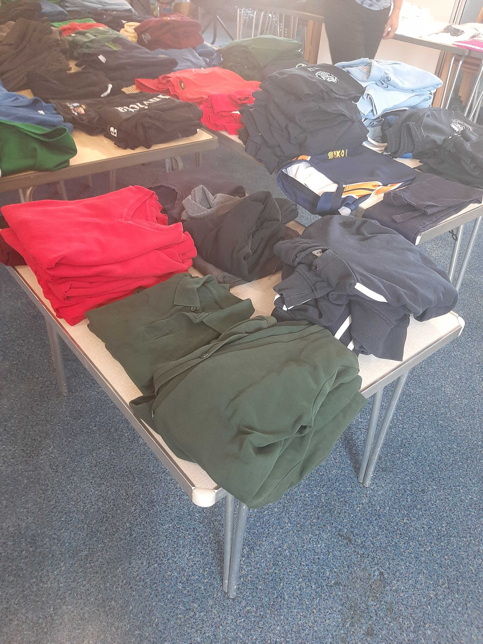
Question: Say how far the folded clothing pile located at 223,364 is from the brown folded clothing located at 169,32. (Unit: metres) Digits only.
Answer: 2.16

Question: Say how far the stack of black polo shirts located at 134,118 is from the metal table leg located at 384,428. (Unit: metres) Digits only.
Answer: 1.29

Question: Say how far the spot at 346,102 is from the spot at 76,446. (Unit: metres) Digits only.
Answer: 1.39

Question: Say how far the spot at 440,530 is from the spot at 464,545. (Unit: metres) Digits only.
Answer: 0.07

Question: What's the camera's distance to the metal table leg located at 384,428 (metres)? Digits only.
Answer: 1.79

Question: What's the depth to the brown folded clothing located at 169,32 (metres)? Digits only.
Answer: 2.95

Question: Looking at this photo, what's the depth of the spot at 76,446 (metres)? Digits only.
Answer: 1.90

